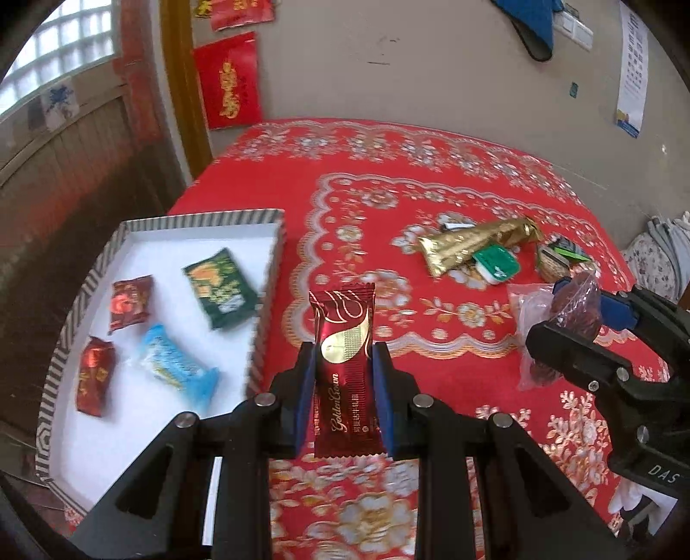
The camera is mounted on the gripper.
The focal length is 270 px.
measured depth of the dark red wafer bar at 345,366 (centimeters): 11
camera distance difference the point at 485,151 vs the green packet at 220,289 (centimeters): 28
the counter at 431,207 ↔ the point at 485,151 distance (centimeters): 34
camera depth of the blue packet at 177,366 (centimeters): 16
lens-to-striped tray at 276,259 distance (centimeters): 23
